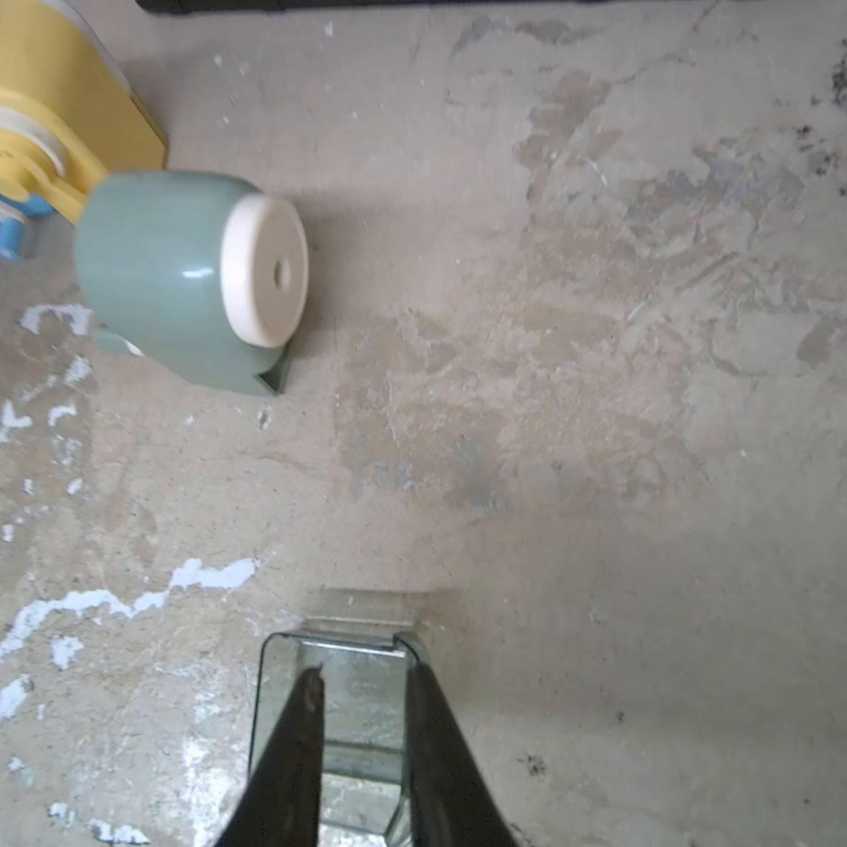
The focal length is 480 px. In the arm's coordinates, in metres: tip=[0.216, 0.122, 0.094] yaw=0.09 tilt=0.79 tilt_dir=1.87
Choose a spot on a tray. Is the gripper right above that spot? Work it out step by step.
Tray: pixel (337, 661)
Spot straight below the gripper: (410, 641)
Offset right in the picture ≈ -0.029 m
Offset up in the picture ≈ -0.008 m
Picture right, in the arm's axes = (cos(yaw), sin(yaw)) = (cos(0.09), sin(0.09)) = (0.996, 0.090)
Picture up, in the arm's axes = (-sin(yaw), cos(yaw)) = (-0.090, 0.996)
Move = offset right × picture right + offset up × picture up = -0.029 × (0.996, 0.090) + (-0.008) × (-0.090, 0.996) = (-0.028, -0.011) m
New position = tip + move = (0.216, 0.122) + (-0.028, -0.011) = (0.188, 0.111) m
Length of the move = √((-0.028)² + (-0.011)²) = 0.030 m
Lined up (within 0.02 m)? 0.030 ≥ 0.02, so no
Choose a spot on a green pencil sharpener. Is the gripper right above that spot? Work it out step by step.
Green pencil sharpener: pixel (183, 272)
Spot straight below the gripper: (410, 641)
Offset right in the picture ≈ -0.062 m
Offset up in the picture ≈ 0.107 m
Picture right, in the arm's axes = (cos(yaw), sin(yaw)) = (cos(0.09), sin(0.09)) = (0.996, 0.090)
Picture up, in the arm's axes = (-sin(yaw), cos(yaw)) = (-0.090, 0.996)
Move = offset right × picture right + offset up × picture up = -0.062 × (0.996, 0.090) + 0.107 × (-0.090, 0.996) = (-0.071, 0.101) m
New position = tip + move = (0.216, 0.122) + (-0.071, 0.101) = (0.145, 0.223) m
Length of the move = √((-0.071)² + 0.101²) = 0.123 m
Lined up (within 0.02 m)? 0.123 ≥ 0.02, so no
